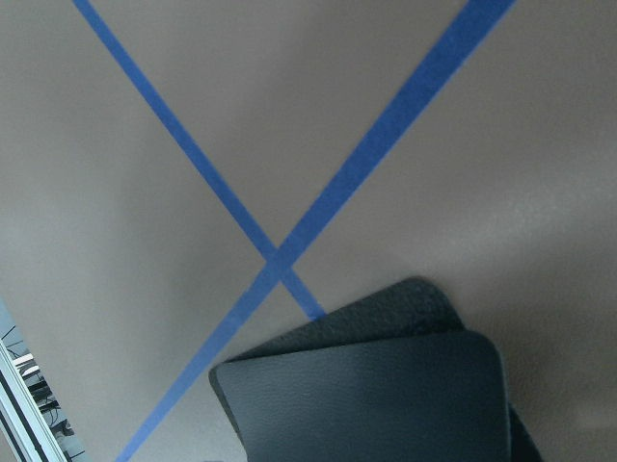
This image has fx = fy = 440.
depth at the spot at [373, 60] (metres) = 0.147
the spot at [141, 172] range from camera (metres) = 0.252
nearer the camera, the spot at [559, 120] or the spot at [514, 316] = spot at [559, 120]
